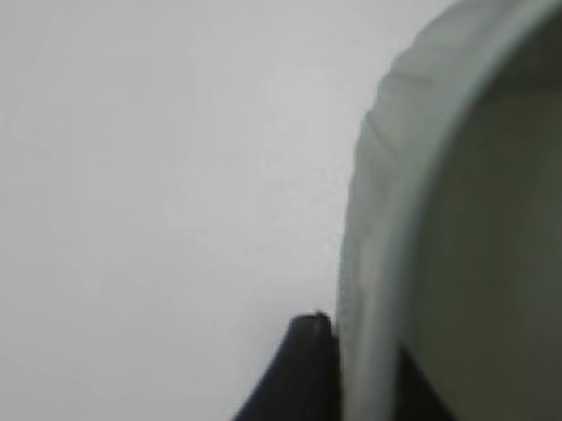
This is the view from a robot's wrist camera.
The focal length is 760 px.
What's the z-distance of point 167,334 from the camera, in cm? 25.5 cm
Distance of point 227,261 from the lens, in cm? 25.2 cm
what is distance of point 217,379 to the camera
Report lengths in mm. 251 mm
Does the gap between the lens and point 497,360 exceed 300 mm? nope
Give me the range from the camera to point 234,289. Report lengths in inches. 9.9 in
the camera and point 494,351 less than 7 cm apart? nope
